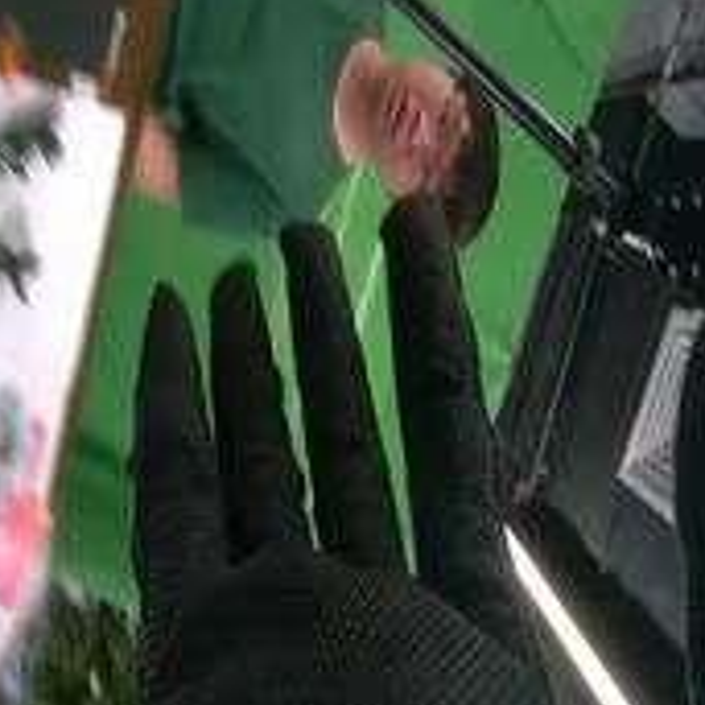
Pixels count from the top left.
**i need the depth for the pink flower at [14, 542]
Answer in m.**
About 0.310 m from the camera.

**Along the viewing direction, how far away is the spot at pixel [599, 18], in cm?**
The depth is 154.3 cm.

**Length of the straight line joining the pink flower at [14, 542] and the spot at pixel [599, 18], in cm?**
Straight line: 174.6 cm.

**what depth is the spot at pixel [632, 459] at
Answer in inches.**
Its depth is about 85.9 in.

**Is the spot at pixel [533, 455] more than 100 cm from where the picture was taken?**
Yes

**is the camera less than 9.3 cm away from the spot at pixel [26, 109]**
No

